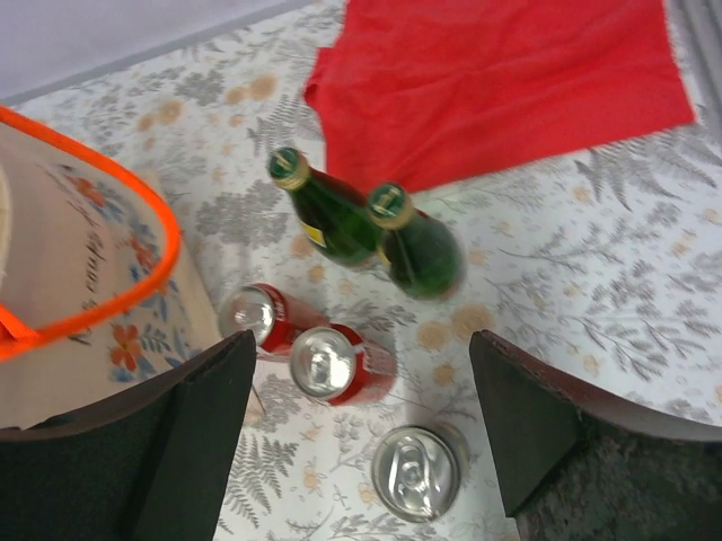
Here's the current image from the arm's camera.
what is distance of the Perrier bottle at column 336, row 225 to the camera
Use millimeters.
about 367 mm
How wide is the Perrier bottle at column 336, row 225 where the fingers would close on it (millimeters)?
about 54 mm
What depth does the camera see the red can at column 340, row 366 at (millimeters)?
about 333 mm
